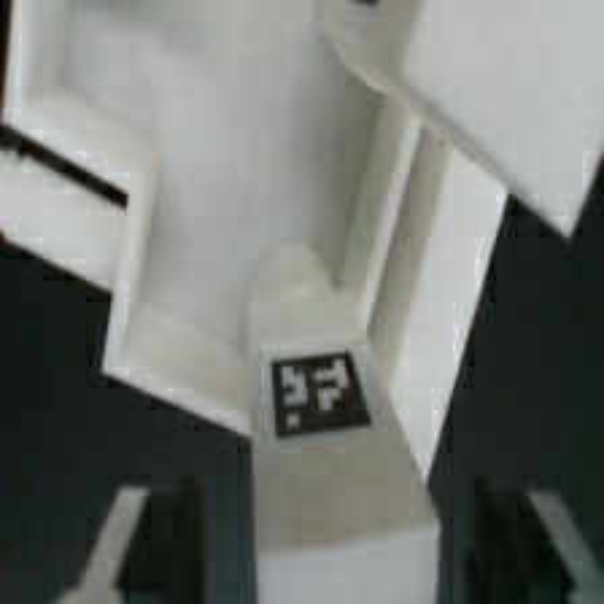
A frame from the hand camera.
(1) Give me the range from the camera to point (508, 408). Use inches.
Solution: roughly 7.1in
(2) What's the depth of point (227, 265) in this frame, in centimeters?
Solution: roughly 14.9cm
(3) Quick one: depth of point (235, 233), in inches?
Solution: roughly 5.8in
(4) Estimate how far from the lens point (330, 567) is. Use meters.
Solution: roughly 0.071m
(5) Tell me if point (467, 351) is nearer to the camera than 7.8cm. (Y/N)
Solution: N
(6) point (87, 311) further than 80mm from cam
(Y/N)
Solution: Y
